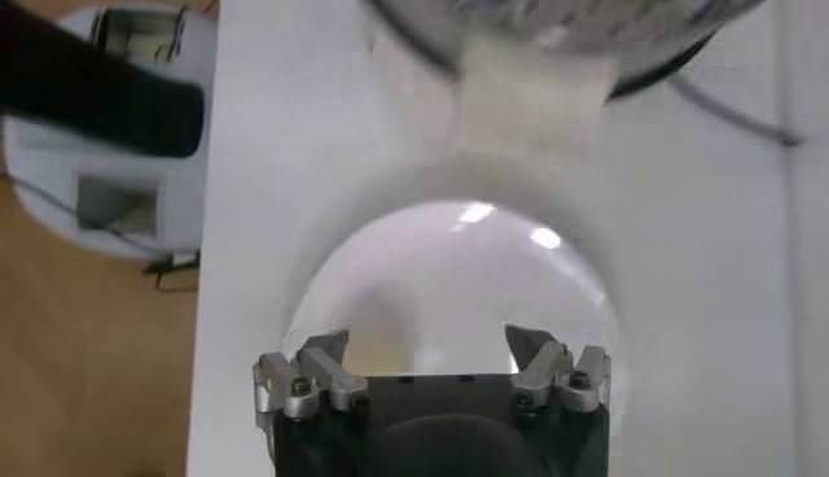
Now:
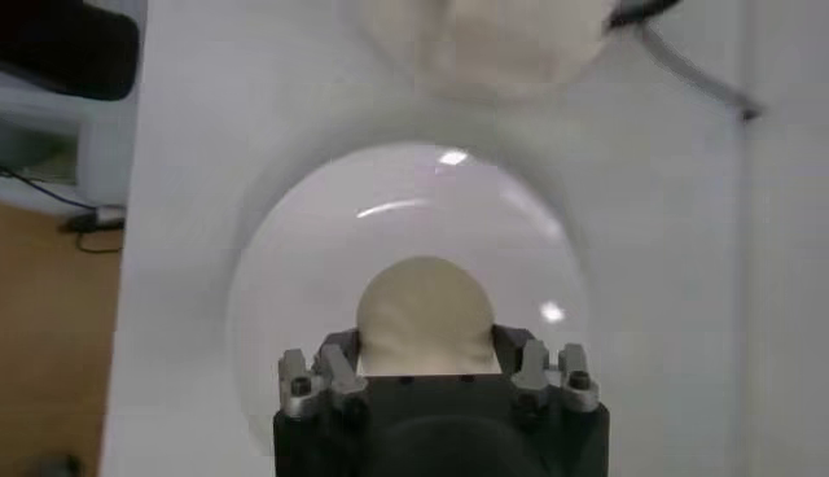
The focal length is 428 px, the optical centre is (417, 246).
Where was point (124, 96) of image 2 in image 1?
[194, 151]
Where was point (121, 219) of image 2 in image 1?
[192, 262]
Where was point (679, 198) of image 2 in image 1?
[718, 231]
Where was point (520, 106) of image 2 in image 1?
[550, 154]
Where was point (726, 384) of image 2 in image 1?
[785, 419]
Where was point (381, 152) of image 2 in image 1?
[422, 209]
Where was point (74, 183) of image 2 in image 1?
[154, 233]
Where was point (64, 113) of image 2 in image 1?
[145, 172]
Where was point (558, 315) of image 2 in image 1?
hidden
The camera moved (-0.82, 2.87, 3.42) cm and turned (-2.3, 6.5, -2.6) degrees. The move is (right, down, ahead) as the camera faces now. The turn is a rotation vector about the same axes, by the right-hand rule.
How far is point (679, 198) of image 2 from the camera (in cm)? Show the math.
In image 1: (718, 231)
Lens distortion: small
Corrected for the turn = (718, 231) rotated by (2.3, -6.5, 2.6) degrees = (652, 227)
Parallax in y = 227 - 198 = 29 px
Pixels from centre = 227 - 246 = -19 px
Depth = (focal length * move down - pixels from centre * move ahead) / parallax = (428 * 2.87 - (-19) * 3.42) / 29 = (1228.36 - (-64.98)) / 29 = 1293.34 / 29 = 44.6 cm
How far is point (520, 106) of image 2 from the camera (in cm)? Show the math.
In image 1: (550, 154)
Lens distortion: small
Corrected for the turn = (550, 154) rotated by (2.3, -6.5, 2.6) degrees = (504, 144)
Parallax in y = 144 - 106 = 38 px
Pixels from centre = 144 - 246 = -102 px
Depth = (focal length * move down - pixels from centre * move ahead) / parallax = (428 * 2.87 - (-102) * 3.42) / 38 = (1228.36 - (-348.84)) / 38 = 1577.2 / 38 = 41.5 cm
